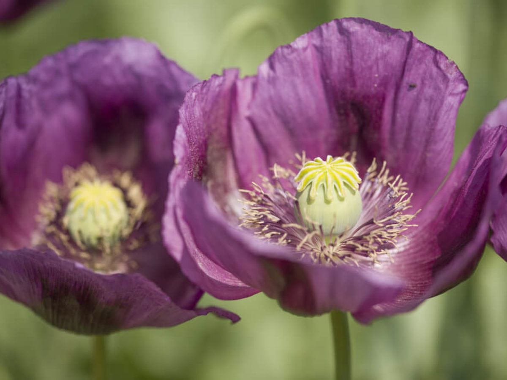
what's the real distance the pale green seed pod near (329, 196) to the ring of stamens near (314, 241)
Estimated: 1.5 centimetres.

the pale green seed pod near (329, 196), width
Close to 1.5 centimetres.

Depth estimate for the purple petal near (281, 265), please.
It's roughly 23.1 centimetres from the lens.

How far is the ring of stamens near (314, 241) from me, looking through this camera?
Maybe 27.7 centimetres.

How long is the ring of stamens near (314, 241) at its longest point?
I make the ring of stamens near (314, 241) about 4.3 centimetres.

